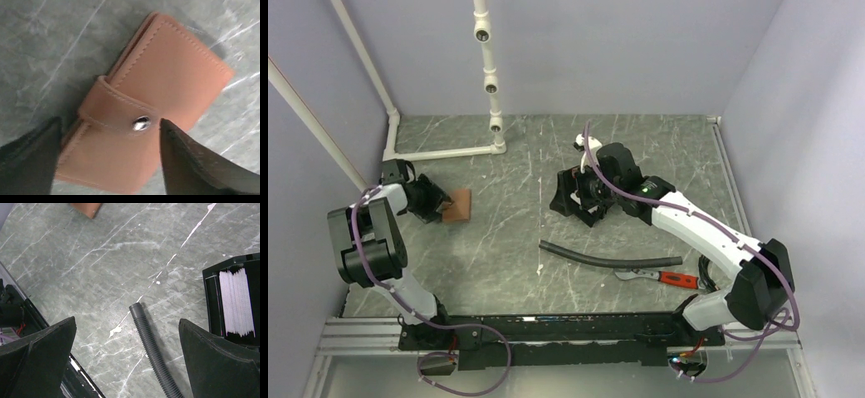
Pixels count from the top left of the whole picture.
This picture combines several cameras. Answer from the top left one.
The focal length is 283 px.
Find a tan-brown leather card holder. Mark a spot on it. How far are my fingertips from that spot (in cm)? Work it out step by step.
Where the fingertips would meet: pixel (108, 123), depth ≈ 14.9 cm
Tan-brown leather card holder: pixel (167, 69), depth ≈ 15.3 cm
Forward = object depth − fingertip depth = 15.3 − 14.9 = 0.4 cm
Right of the fingertips ≈ 3.2 cm
Down from the fingertips ≈ -2.9 cm
Distance = √(forward² + right² + down²) = √(0.4² + 3.2² + (-2.9)²) = 4.3 cm
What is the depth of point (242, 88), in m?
0.218
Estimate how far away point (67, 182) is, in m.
0.163
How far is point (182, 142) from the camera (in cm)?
10.5
